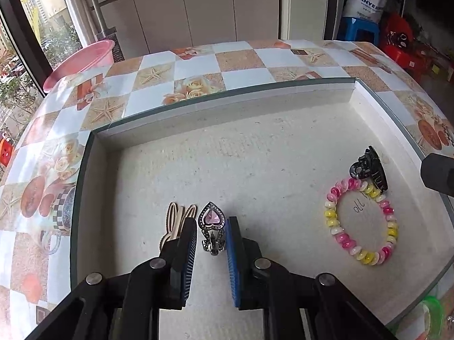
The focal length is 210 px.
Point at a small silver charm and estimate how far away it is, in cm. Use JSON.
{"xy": [212, 216], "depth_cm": 13.7}
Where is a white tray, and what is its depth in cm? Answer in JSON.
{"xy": [265, 152], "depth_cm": 17.3}
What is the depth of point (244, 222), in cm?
14.1
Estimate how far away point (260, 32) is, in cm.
113.2
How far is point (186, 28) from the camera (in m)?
1.082
